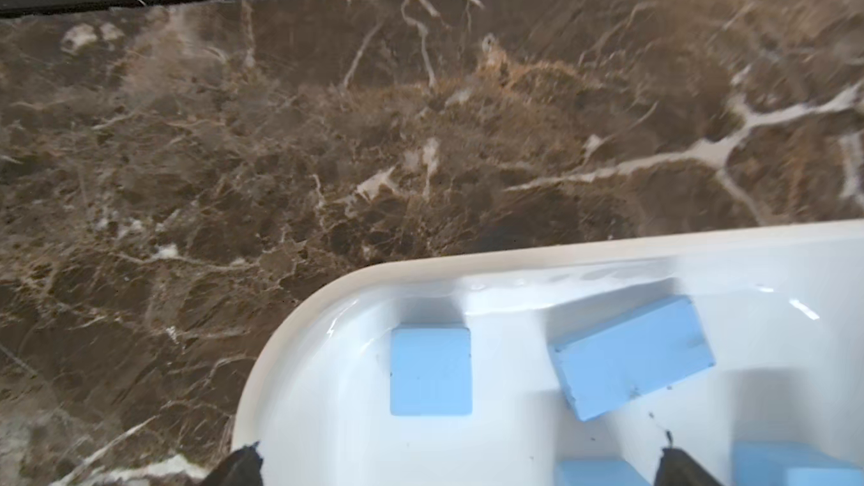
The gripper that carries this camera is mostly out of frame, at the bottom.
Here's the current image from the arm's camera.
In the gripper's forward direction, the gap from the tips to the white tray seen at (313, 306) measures 4.2 centimeters.
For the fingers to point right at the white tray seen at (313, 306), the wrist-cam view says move up.
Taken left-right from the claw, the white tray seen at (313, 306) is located 4.3 centimeters to the left.
